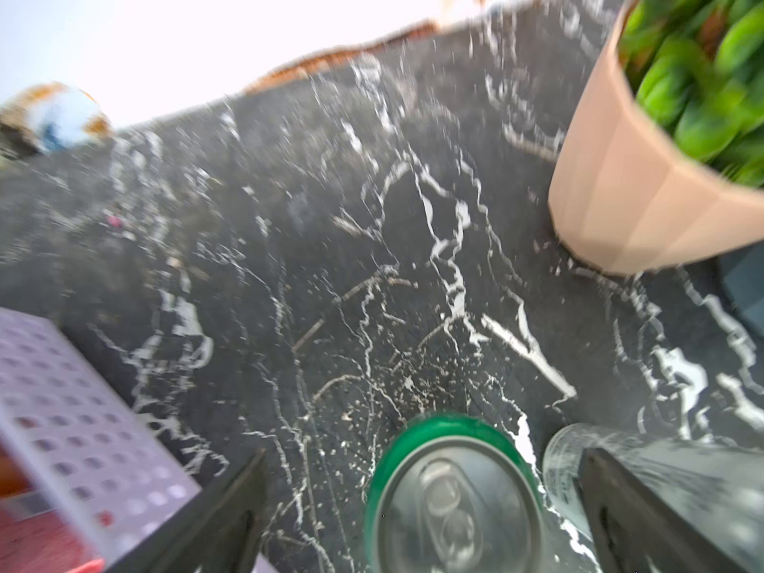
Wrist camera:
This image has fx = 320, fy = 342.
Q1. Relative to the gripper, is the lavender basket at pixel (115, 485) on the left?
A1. Yes

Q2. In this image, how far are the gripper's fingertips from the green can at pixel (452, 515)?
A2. Approximately 2.4 cm.

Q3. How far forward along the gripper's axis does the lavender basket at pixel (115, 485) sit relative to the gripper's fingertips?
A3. 3.3 cm along the approach axis.

